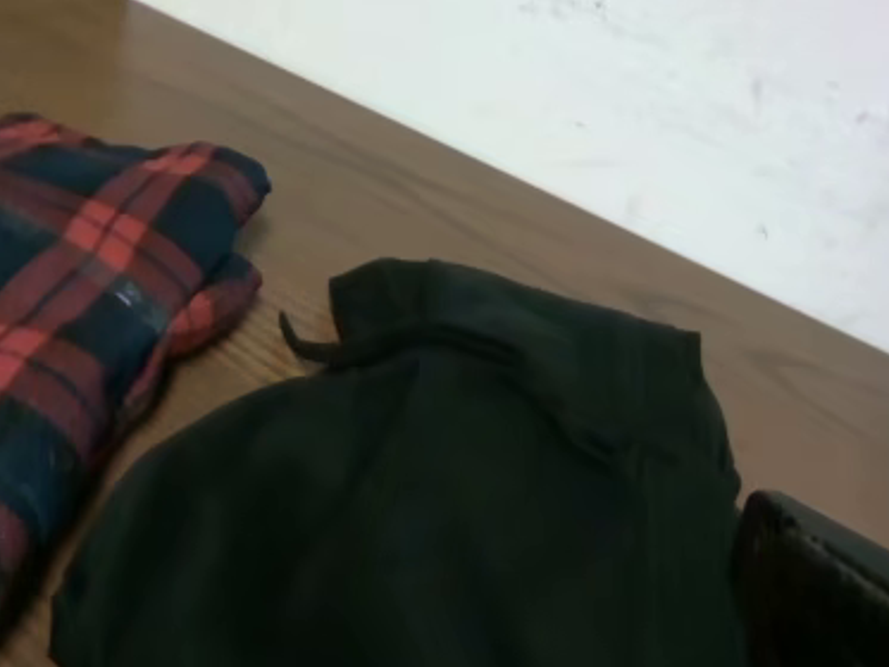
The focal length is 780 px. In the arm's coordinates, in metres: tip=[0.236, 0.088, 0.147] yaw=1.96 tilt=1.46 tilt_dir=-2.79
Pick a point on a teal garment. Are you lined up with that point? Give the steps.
Teal garment: at (442, 520)
Where the gripper would land if lowered vertically: below the picture
Error right in the picture ≈ 0.066 m
Error up in the picture ≈ 0.104 m
Picture right, in the arm's axes = (cos(yaw), sin(yaw)) = (cos(1.96), sin(1.96)) = (-0.379, 0.925)
Picture up, in the arm's axes = (-sin(yaw), cos(yaw)) = (-0.925, -0.379)
Move = error right × picture right + error up × picture up = 0.066 × (-0.379, 0.925) + 0.104 × (-0.925, -0.379) = (-0.121, 0.022) m
Target = tip + move = (0.236, 0.088) + (-0.121, 0.022) = (0.115, 0.110) m
Length of the move = √((-0.121)² + 0.022²) = 0.123 m
Lined up (within 0.02 m)? 0.123 ≥ 0.02, so no
